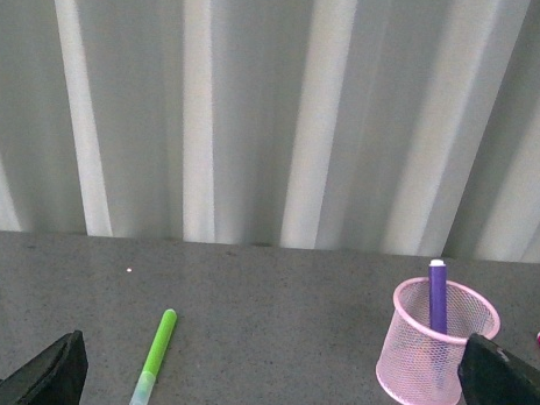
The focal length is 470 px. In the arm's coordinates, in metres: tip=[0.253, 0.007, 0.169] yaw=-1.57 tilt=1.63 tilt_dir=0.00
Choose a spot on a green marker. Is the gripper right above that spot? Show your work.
Green marker: pixel (140, 398)
Spot straight below the gripper: below the picture
Offset right in the picture ≈ -0.079 m
Offset up in the picture ≈ 0.239 m
Picture right, in the arm's axes = (cos(yaw), sin(yaw)) = (cos(-1.57), sin(-1.57)) = (0.001, -1.000)
Picture up, in the arm's axes = (-sin(yaw), cos(yaw)) = (1.000, 0.001)
Move = offset right · picture right + offset up · picture up = -0.079 · (0.001, -1.000) + 0.239 · (1.000, 0.001) = (0.239, 0.079) m
Target = tip + move = (0.253, 0.007) + (0.239, 0.079) = (0.492, 0.086) m
Length of the move = √(0.239² + 0.079²) = 0.252 m
Lined up (within 0.02 m)? 0.252 ≥ 0.02, so no
